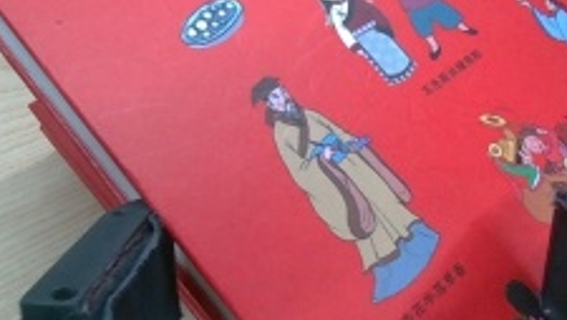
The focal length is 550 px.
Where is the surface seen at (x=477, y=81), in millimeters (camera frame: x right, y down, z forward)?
(37, -15, 105)

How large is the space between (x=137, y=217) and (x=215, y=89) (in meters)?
0.025

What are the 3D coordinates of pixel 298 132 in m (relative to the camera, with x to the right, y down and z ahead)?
(0.003, -0.005, 0.093)

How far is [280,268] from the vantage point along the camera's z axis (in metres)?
0.082

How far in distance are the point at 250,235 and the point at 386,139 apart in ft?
0.098

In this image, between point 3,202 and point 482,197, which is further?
point 3,202

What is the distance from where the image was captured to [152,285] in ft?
0.265

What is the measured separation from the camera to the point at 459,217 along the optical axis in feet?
0.300

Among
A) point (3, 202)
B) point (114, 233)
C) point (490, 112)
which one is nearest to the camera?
point (114, 233)

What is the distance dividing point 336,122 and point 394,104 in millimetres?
12

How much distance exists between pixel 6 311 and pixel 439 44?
0.137 m

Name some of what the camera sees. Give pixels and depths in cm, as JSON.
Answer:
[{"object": "top cover", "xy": [374, 84], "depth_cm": 10.0}]

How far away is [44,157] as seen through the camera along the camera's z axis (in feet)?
0.617

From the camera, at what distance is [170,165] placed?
3.40 inches

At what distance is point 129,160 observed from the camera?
0.085m

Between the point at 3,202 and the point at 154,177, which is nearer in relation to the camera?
the point at 154,177

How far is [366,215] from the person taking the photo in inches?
3.48

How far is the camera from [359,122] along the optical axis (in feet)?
0.314
